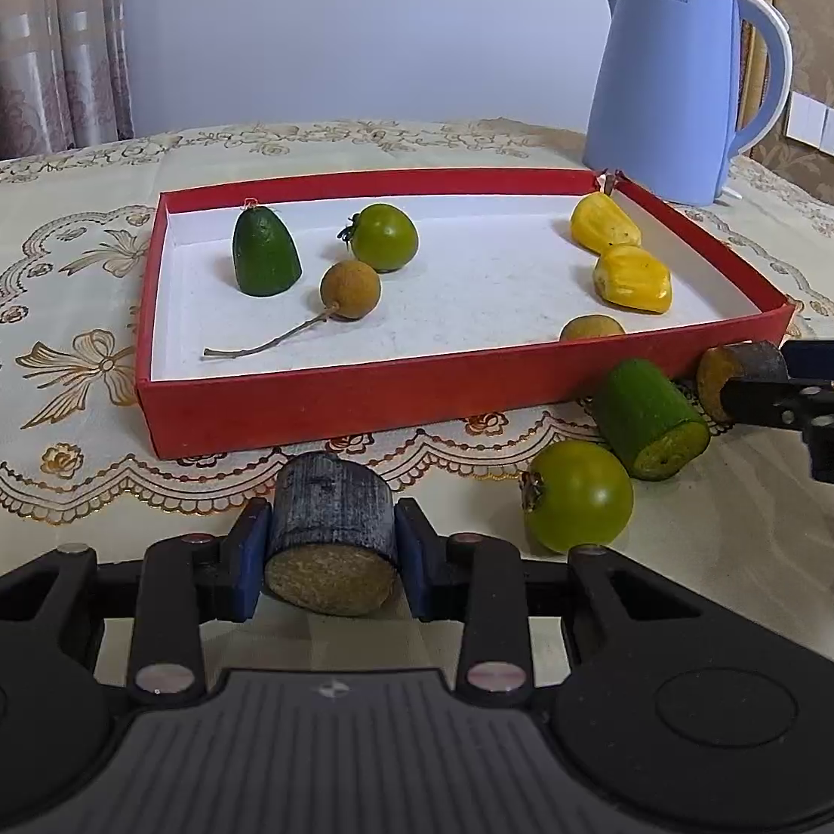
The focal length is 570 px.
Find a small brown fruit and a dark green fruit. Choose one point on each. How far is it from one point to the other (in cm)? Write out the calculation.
Small brown fruit: at (351, 288), depth ≈ 24.4 cm
Dark green fruit: at (263, 247), depth ≈ 26.5 cm
Gap across the image ≈ 4.8 cm
Depth gap = 26.5 - 24.4 = 2.1 cm
Total distance = √(gap across the image² + depth gap²) = √(4.8² + 2.1²) = 5.2 cm
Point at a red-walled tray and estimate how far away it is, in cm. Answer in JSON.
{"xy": [447, 298], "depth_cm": 27.8}
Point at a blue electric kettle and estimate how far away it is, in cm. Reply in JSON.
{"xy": [666, 101], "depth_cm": 41.0}
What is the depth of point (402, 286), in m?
0.286
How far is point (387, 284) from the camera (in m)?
0.285
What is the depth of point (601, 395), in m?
0.192
